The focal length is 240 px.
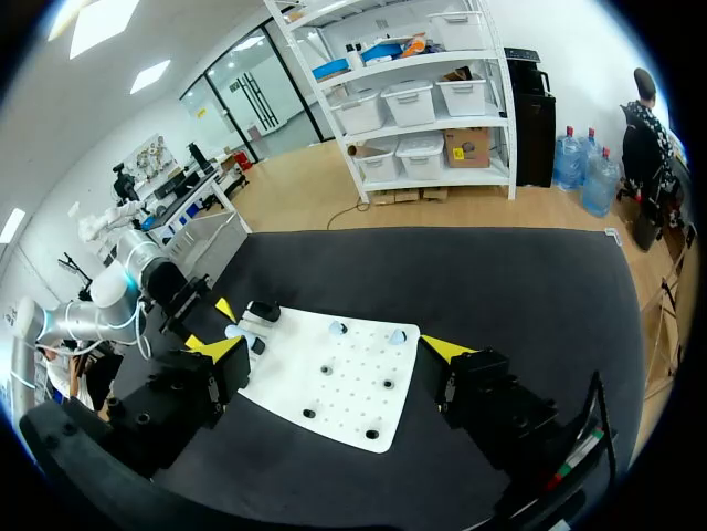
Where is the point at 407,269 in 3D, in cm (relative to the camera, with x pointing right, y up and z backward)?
(10.0, -1.7, -33.8)

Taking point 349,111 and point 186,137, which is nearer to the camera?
point 349,111

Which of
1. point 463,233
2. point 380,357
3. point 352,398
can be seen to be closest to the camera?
point 352,398

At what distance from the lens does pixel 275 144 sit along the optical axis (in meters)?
3.862

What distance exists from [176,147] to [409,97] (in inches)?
177.34

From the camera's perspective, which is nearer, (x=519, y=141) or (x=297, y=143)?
(x=519, y=141)

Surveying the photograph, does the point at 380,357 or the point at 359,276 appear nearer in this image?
the point at 380,357

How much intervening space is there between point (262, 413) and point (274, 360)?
83mm

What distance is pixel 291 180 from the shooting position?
284.5 centimetres

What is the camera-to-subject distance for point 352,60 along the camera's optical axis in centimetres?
102.7

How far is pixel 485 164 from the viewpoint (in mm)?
1310

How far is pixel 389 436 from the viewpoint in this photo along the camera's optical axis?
187 mm

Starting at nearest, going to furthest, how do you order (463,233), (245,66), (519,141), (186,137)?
(463,233)
(519,141)
(245,66)
(186,137)

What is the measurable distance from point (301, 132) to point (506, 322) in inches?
159.53

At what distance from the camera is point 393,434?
0.188 metres

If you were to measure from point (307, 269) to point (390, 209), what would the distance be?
4.560ft

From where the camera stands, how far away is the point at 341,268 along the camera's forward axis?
0.391 meters

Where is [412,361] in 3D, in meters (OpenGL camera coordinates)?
(0.083, -0.117, -0.238)

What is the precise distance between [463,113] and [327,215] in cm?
133.8

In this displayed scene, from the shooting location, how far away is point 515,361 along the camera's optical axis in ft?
0.615

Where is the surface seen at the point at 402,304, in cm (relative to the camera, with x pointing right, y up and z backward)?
(8.5, -6.3, -30.2)

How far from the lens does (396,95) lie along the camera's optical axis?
1.035 meters

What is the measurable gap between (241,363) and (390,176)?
1.689 m
